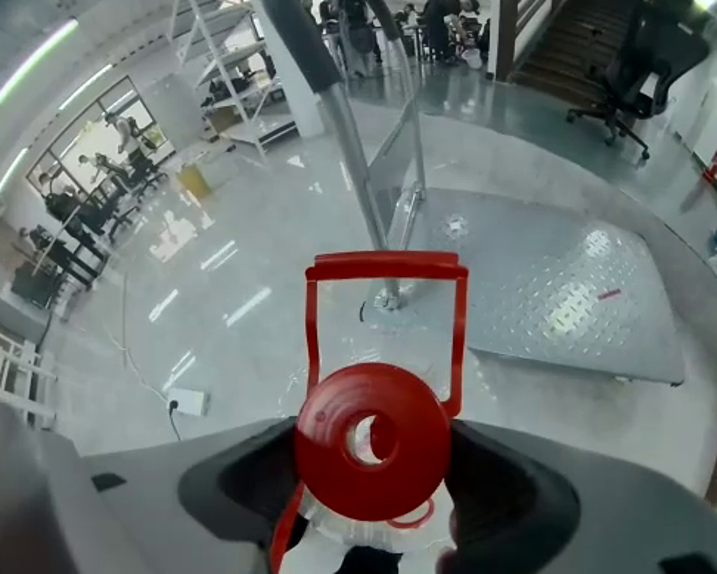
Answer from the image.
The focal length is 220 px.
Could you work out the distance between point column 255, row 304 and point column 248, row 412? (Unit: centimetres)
The distance is about 43.5 cm.
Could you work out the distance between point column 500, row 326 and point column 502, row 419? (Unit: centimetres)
The distance is about 24.8 cm.
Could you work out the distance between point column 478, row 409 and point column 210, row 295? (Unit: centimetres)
The distance is about 122.1 cm.
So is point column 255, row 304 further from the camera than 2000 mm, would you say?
No
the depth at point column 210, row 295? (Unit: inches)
Approximately 40.4 in.
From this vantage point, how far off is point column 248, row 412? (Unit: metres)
Close to 0.657 m.
